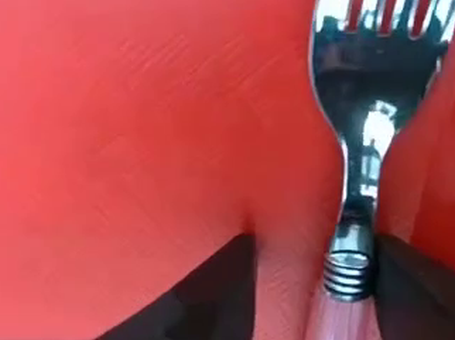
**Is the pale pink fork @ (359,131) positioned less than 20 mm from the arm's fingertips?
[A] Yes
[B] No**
B

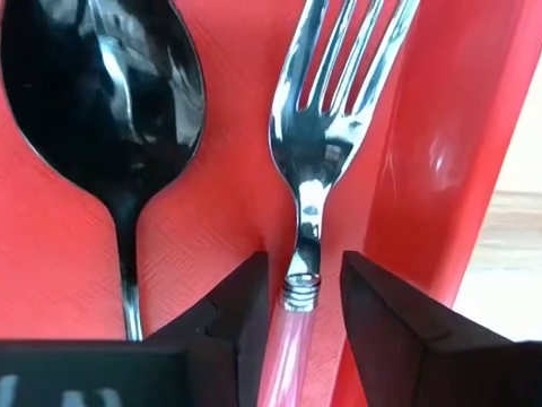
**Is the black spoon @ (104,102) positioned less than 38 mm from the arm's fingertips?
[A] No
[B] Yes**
A

